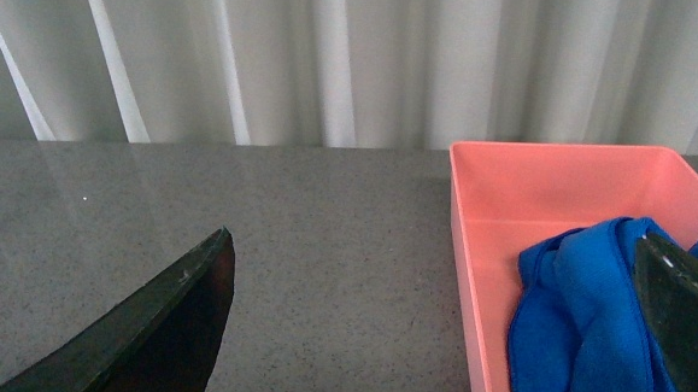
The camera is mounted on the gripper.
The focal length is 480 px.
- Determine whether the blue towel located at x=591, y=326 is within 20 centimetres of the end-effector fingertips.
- No
